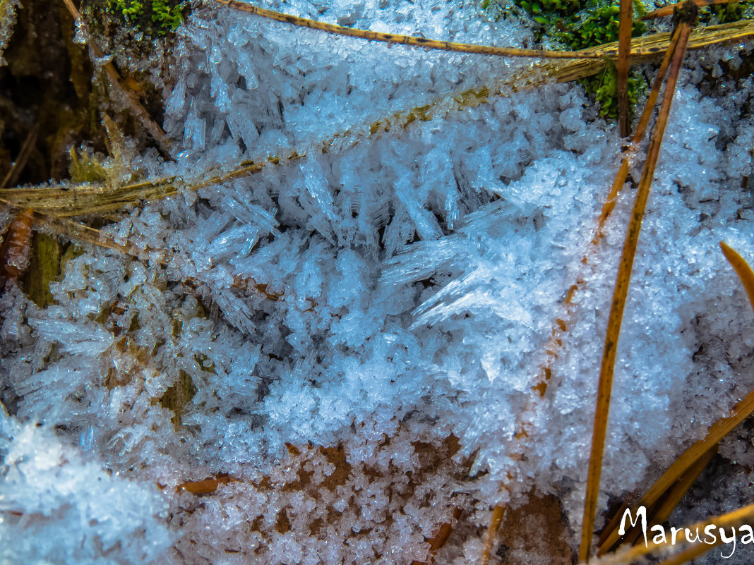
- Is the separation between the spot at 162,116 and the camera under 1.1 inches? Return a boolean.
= false
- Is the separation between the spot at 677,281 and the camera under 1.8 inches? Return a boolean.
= false
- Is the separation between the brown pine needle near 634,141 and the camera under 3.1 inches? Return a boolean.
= true
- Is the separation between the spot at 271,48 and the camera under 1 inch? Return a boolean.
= false
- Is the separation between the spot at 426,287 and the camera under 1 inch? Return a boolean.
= false
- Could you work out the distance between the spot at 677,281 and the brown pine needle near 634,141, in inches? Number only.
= 0.6
